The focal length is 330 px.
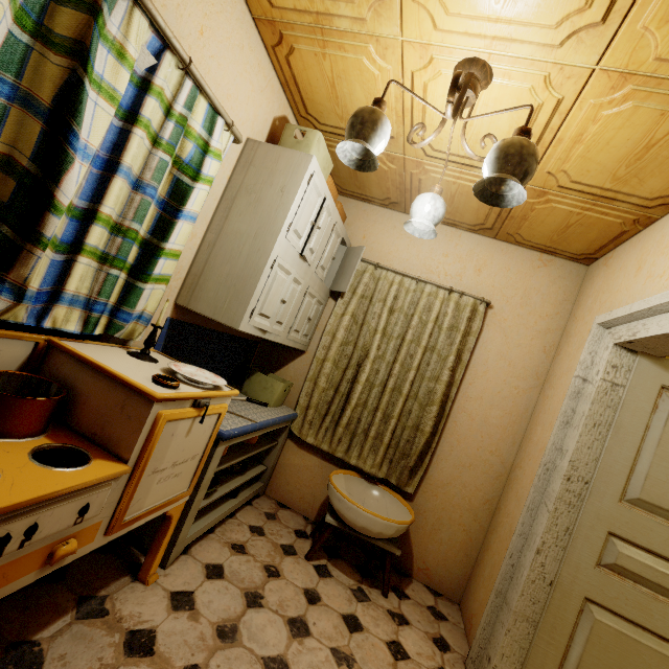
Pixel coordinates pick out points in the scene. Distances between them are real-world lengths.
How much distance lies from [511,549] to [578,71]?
8.17 feet

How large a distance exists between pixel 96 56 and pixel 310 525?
3181 mm

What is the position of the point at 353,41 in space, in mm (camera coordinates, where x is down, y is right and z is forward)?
(-1472, 97, 1680)

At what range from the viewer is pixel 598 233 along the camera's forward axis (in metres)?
2.34

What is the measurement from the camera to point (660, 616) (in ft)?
5.57

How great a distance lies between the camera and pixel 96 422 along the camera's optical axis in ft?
4.22

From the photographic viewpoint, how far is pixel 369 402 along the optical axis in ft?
9.68

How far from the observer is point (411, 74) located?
1.73 meters

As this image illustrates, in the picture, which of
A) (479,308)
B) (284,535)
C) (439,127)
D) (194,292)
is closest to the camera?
(439,127)

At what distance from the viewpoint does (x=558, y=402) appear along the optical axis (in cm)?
233

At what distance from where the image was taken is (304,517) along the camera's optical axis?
296cm

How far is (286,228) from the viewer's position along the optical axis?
78.0 inches

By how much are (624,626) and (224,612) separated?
81.5 inches

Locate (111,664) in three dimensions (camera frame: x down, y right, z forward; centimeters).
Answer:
(128, -87, 130)

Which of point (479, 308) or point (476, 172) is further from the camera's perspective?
point (479, 308)

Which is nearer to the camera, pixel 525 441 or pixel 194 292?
pixel 194 292

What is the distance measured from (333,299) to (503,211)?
1570 mm

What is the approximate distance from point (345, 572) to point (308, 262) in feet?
7.44

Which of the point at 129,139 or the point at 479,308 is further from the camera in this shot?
the point at 479,308

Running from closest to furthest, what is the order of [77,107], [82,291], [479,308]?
[77,107]
[82,291]
[479,308]

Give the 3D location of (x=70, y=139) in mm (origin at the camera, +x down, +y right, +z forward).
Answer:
(-657, -889, 1127)

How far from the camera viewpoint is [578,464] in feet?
6.21

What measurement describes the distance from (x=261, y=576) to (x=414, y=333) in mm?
2072
